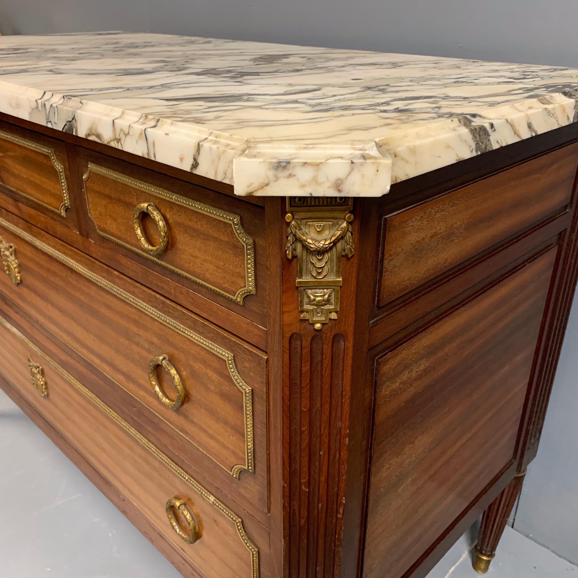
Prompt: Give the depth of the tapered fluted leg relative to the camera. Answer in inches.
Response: Close to 54.1 in.

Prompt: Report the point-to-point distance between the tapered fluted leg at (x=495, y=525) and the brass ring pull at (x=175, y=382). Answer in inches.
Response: ~27.0 in

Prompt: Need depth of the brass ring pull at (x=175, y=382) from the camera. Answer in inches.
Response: It's about 38.2 in away.

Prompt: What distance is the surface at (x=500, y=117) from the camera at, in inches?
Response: The surface at (x=500, y=117) sits about 31.5 in away.

